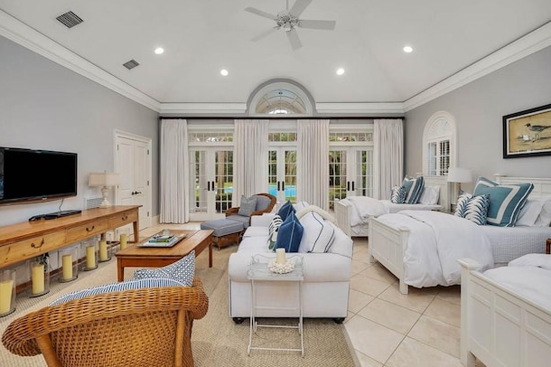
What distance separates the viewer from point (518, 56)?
3479 millimetres

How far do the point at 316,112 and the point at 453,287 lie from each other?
4.68 metres

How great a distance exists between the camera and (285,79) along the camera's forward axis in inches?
249

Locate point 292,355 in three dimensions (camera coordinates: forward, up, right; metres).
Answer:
(1.92, -1.27, 0.12)

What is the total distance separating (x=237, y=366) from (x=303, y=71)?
5801 millimetres

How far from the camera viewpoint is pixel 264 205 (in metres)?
5.03

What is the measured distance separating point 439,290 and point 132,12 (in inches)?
214

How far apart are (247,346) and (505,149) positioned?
168 inches

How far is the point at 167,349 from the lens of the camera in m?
1.18

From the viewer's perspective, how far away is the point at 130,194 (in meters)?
5.28

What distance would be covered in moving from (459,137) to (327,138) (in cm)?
270

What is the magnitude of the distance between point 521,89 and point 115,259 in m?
6.32

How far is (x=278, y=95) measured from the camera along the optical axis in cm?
667

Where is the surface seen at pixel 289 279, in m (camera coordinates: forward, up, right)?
(1.94, -0.72, 0.11)

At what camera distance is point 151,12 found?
12.6 feet

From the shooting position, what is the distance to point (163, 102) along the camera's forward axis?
6386mm

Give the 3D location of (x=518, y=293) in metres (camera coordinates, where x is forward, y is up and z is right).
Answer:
(1.40, -0.59, 1.31)

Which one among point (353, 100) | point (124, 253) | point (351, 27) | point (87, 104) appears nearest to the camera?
point (124, 253)

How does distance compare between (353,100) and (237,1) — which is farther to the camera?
(353,100)

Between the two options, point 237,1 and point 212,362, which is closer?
point 212,362

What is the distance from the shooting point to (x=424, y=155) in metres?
5.72

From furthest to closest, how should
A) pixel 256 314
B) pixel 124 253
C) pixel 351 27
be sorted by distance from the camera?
pixel 351 27 > pixel 124 253 > pixel 256 314

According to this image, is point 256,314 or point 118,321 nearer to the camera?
point 118,321
